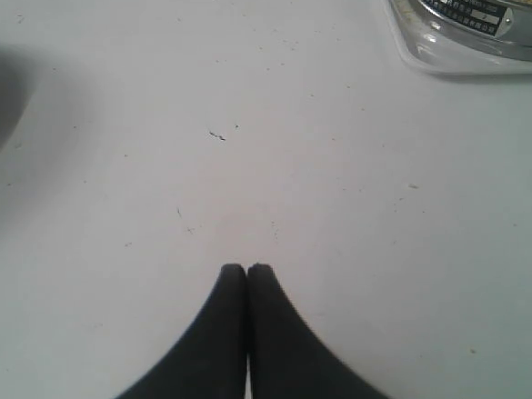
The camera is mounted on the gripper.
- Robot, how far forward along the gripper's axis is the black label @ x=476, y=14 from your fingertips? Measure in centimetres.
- The black label @ x=476, y=14: 26.8 centimetres.
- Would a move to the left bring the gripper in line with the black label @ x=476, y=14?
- no
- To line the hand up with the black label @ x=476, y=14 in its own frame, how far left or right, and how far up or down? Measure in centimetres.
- Shift 18.0 centimetres right and 6.8 centimetres up.
